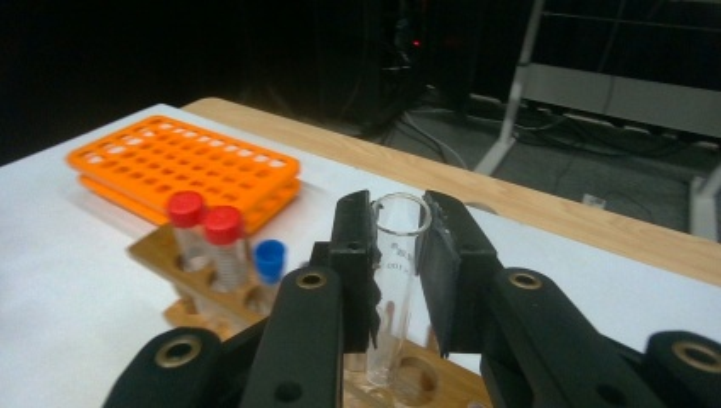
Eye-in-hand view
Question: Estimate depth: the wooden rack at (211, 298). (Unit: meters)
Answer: 0.205 m.

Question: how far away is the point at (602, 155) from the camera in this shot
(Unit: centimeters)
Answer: 166.6 cm.

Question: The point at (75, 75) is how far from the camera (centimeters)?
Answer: 102.0 cm.

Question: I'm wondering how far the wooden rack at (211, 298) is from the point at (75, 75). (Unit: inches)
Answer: 45.5 in.

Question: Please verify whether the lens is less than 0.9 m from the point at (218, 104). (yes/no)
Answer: Yes.

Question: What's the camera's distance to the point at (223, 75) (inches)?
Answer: 61.4 in.

